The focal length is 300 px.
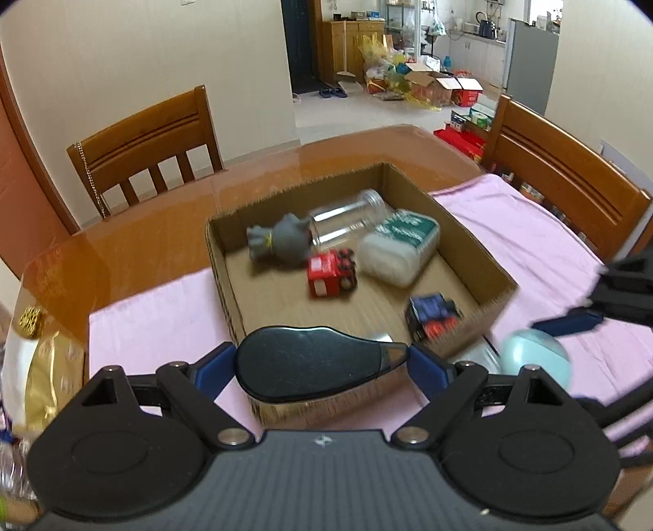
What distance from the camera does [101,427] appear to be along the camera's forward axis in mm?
51

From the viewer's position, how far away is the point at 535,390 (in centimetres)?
7.8

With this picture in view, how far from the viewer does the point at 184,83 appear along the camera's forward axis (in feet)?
4.89

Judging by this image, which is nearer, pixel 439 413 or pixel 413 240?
pixel 439 413

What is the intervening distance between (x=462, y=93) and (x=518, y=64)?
4.581ft

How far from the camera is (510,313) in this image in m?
0.32

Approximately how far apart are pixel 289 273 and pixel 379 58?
3757 millimetres

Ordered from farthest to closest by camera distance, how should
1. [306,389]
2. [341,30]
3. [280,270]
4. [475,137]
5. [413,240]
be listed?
[341,30] > [475,137] > [280,270] > [413,240] > [306,389]

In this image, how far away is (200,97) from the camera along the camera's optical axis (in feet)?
2.06

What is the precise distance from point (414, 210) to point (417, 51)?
398.8 cm

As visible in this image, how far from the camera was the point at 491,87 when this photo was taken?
3170 mm

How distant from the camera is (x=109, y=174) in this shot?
0.60m

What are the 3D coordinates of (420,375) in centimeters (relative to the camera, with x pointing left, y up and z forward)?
(-4.4, -4.6, 12.9)

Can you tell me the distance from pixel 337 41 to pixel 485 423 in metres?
3.99

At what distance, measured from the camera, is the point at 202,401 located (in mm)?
73

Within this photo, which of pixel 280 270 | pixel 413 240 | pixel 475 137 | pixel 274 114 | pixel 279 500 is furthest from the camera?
pixel 274 114

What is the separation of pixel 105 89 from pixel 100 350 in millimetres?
1855

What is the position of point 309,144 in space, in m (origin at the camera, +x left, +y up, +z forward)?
(0.029, 0.272, 0.599)

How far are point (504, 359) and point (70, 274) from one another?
0.62 meters

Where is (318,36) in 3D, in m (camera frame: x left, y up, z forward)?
(0.048, 2.993, 2.975)

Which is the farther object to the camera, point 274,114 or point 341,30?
point 341,30

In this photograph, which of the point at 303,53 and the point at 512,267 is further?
the point at 303,53

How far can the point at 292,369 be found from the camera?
138 mm
